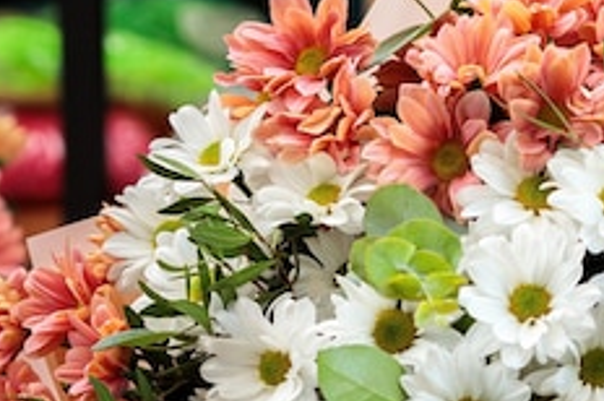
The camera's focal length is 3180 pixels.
How far off is the pink chrysanthemum @ (298,45) from whoever took this picture? Give it in meters. Return JSON. -> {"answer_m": 1.39}
Depth reading at the surface at (337,121)? Give it in meters. Return JSON. -> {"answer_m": 1.37}
What depth would a depth sensor at the camera report for the surface at (527,261)? Give it in meters. Return JSON. -> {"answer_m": 1.30}
What is the depth value of the surface at (386,266)? Give it in meters. Return JSON. -> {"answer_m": 1.32}
Please estimate how far the surface at (337,121) lies from the pink chrysanthemum @ (298,45). Give it in meters. Return JSON. -> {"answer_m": 0.04}
